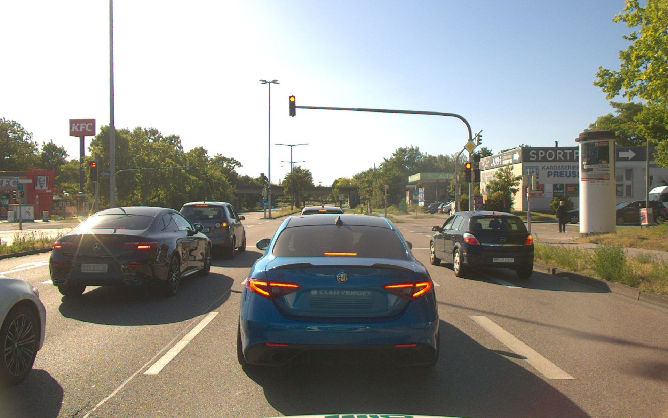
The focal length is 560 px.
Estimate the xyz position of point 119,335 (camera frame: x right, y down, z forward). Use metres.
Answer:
(-2.59, 1.46, 6.63)

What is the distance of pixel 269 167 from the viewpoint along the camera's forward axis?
61.2m

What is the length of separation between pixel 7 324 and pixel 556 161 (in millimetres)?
56728

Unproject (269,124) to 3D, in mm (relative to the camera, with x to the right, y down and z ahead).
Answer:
(-7632, -8376, 61250)

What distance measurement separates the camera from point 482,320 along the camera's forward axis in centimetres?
772

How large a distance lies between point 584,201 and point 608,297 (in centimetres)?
1406

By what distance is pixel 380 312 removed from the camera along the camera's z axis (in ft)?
14.9

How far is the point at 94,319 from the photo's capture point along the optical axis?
7.48 metres

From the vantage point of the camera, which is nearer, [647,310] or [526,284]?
[647,310]

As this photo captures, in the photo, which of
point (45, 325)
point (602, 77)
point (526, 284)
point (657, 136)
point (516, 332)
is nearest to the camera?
point (45, 325)

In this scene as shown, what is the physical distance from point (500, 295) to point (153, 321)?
594 cm

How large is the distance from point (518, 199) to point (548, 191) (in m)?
3.01

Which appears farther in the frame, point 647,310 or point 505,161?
point 505,161

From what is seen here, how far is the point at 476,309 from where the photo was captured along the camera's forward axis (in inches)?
336

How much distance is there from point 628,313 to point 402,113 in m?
17.3

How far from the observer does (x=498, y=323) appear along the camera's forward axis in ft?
24.8

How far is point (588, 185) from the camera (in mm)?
22656

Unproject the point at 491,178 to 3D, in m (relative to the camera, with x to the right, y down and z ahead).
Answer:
(17.76, -2.97, 65.65)

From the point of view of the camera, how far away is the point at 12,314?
459 centimetres

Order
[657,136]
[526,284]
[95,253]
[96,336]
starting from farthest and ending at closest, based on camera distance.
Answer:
[657,136] → [526,284] → [95,253] → [96,336]

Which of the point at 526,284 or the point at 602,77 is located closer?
the point at 526,284

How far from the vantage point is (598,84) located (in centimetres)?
2576

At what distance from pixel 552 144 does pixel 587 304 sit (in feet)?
165
